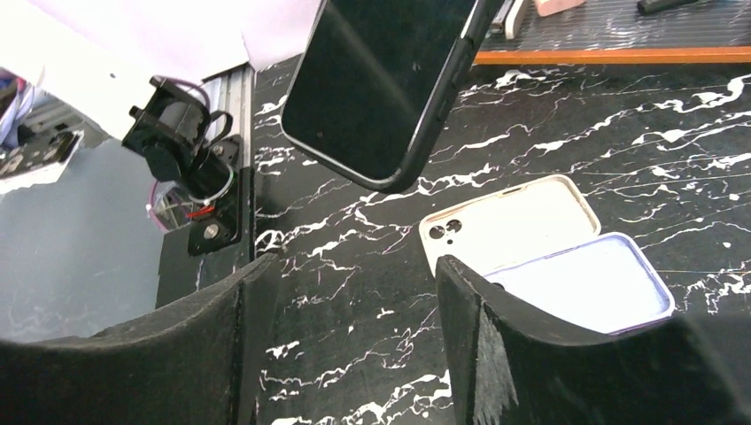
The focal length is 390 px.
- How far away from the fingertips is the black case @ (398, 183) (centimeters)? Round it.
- 4 centimeters
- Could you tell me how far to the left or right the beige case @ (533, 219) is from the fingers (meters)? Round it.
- right by 0.16 meters
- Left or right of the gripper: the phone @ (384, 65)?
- right
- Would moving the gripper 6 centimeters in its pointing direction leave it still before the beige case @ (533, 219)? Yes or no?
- yes
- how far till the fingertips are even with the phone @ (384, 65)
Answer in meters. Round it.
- 0.05 meters
